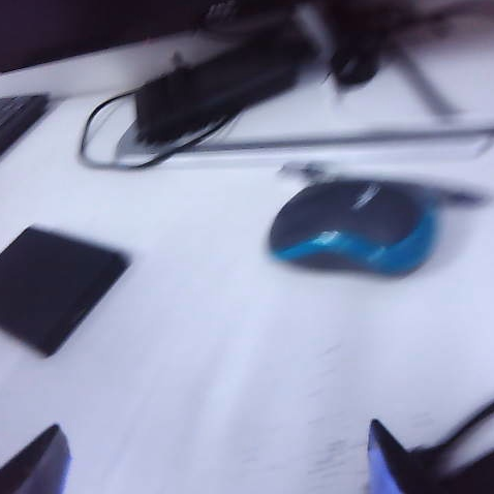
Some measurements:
Using camera axes x right, y down, z forward, what displacement in cm would take the gripper's fingertips to the portable hard drive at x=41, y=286? (-14.7, -0.7, 23.4)
Please determine the vector pointing from the gripper's fingertips to the blue-black mouse, with components in cm along the camera axes (x right, y down, z forward). (4.9, -4.7, 13.6)
